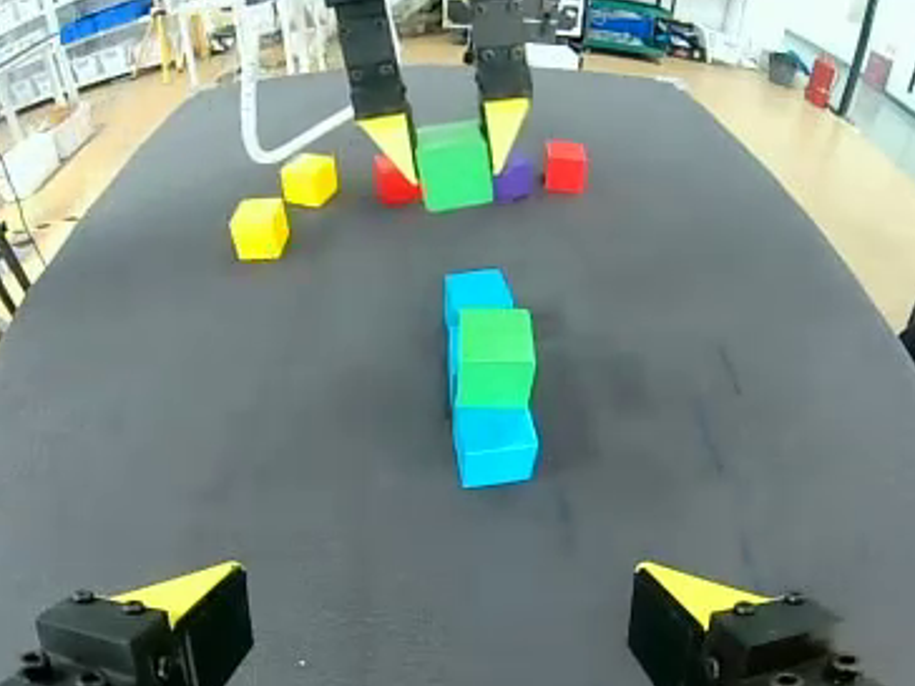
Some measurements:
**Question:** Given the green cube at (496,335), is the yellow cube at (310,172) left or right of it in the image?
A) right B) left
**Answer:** B

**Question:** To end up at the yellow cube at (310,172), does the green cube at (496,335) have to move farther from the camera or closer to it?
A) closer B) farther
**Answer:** B

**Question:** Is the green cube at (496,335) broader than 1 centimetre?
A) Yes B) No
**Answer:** A

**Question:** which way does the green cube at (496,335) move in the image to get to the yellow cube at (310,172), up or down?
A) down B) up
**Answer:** B

